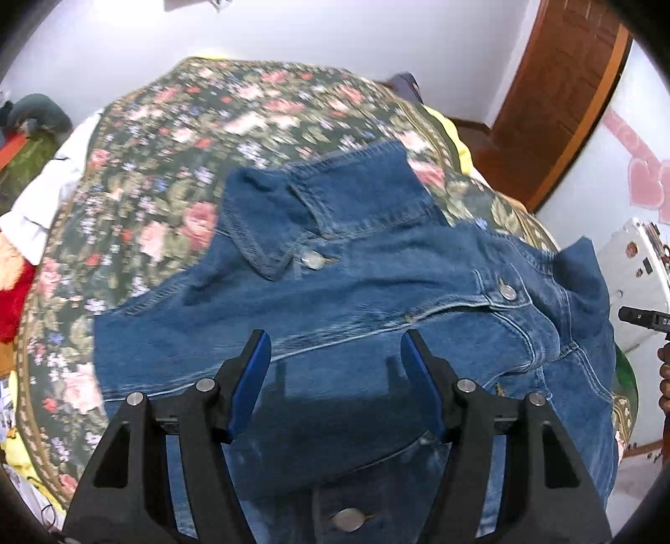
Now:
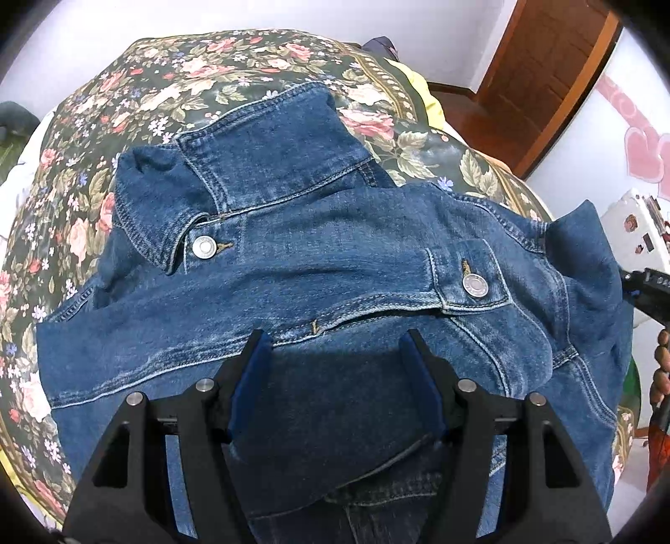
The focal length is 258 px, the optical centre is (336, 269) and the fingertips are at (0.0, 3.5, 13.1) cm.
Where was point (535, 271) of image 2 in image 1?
[545, 286]
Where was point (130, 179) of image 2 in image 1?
[240, 195]
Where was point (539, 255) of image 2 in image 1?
[548, 276]
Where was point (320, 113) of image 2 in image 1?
[401, 166]
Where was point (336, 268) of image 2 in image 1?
[418, 280]
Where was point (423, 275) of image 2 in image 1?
[475, 286]
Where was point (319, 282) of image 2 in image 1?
[408, 288]
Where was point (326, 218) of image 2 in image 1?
[407, 245]
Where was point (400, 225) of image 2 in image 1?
[455, 252]
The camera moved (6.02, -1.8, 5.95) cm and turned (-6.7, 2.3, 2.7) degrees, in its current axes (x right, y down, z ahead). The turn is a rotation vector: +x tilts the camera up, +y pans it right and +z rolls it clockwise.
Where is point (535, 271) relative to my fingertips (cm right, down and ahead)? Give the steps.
Match in image 1: (545, 286)
Lens distortion: too large to triangulate
Depth ≈ 14.6 cm
Right of the camera ≈ 14.5 cm
Down from the camera ≈ 0.1 cm
Offset = (right, down, depth) − fingertips = (14.5, 0.1, 14.6) − (0.0, 3.5, 13.1) = (14.5, -3.4, 1.5) cm
Between the fingers? no
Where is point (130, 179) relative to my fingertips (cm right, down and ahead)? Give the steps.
Match in image 1: (240, 195)
Lens distortion: too large to triangulate
Depth ≈ 14.1 cm
Right of the camera ≈ -15.8 cm
Down from the camera ≈ -6.9 cm
Offset = (right, down, depth) − fingertips = (-15.8, -6.9, 14.1) − (0.0, 3.5, 13.1) = (-15.8, -10.4, 1.0) cm
Between the fingers? no
